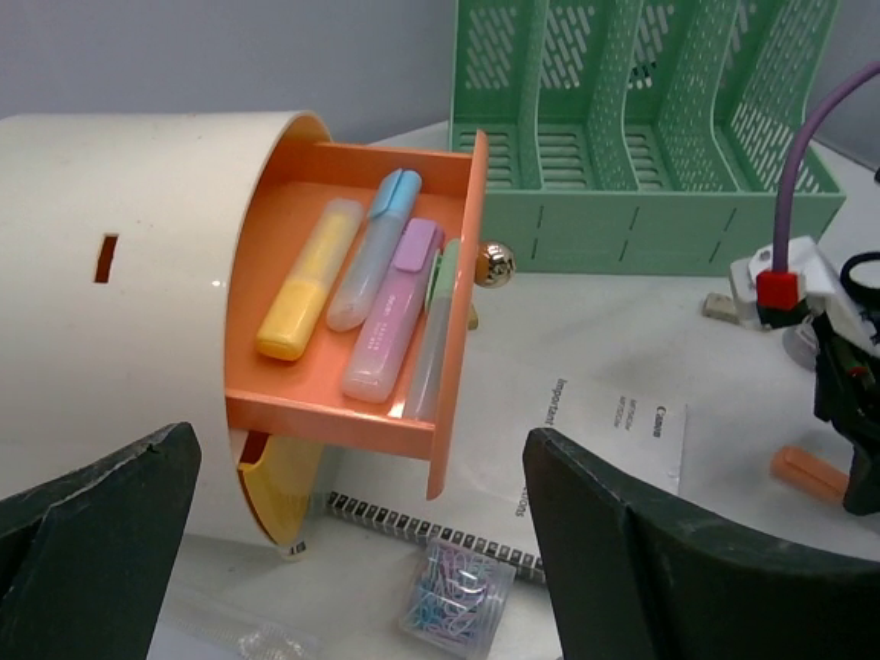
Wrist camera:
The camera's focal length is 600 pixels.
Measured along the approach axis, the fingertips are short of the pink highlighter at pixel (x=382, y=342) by 4.0 inches.
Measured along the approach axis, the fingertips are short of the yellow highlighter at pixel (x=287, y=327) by 4.3 inches.
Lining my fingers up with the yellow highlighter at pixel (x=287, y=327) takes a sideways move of 1.5 inches to the left.
